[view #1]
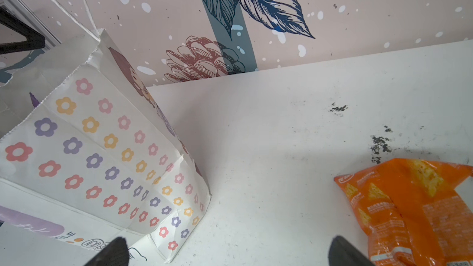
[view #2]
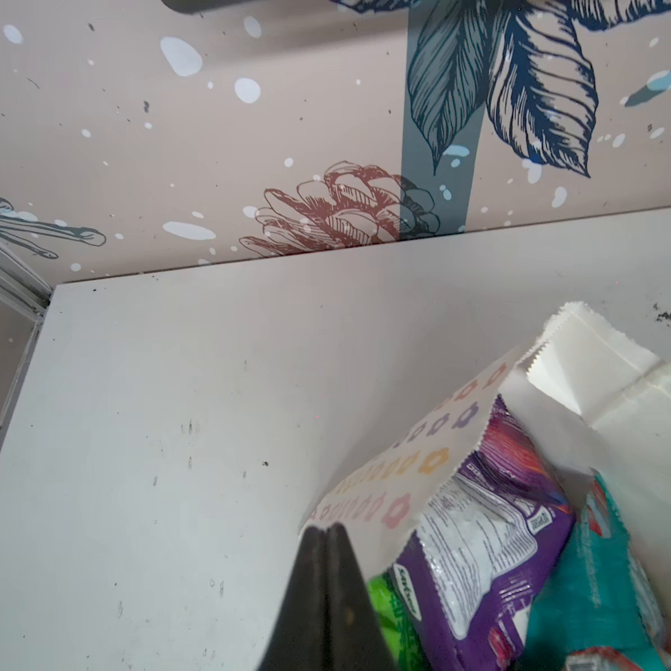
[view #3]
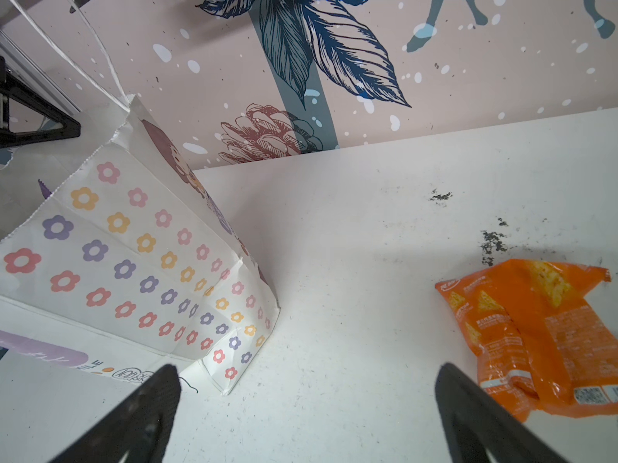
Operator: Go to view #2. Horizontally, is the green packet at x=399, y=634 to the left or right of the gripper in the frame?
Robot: Right.
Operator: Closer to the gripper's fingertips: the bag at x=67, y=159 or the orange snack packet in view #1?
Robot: The bag.
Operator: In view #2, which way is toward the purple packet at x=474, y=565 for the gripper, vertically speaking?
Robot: Down.
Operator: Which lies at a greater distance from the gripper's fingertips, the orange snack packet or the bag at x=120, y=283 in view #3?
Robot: The orange snack packet.
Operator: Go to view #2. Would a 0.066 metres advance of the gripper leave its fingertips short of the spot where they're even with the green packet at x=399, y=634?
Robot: No.
